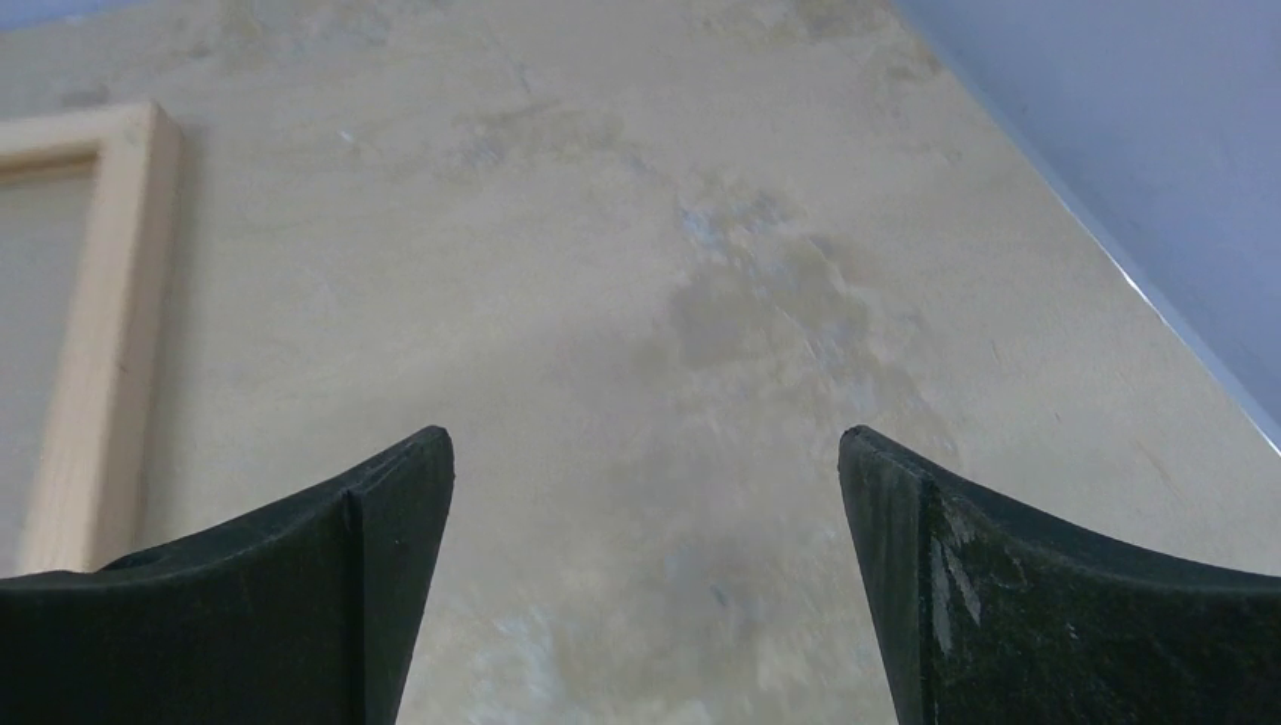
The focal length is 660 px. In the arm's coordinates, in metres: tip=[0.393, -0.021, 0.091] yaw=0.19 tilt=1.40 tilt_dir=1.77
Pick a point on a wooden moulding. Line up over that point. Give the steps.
Wooden moulding: at (114, 142)
Going straight down, the gripper lands at: (657, 533)
Offset right in the picture ≈ -0.228 m
Offset up in the picture ≈ 0.159 m
Picture right, in the arm's axes = (cos(yaw), sin(yaw)) = (cos(0.19), sin(0.19)) = (0.982, 0.189)
Picture up, in the arm's axes = (-sin(yaw), cos(yaw)) = (-0.189, 0.982)
Move = offset right × picture right + offset up × picture up = -0.228 × (0.982, 0.189) + 0.159 × (-0.189, 0.982) = (-0.254, 0.113) m
Goal = tip + move = (0.393, -0.021) + (-0.254, 0.113) = (0.139, 0.092) m
Distance to move = √((-0.254)² + 0.113²) = 0.278 m
Lined up before moving (within 0.02 m)? 0.278 ≥ 0.02, so no
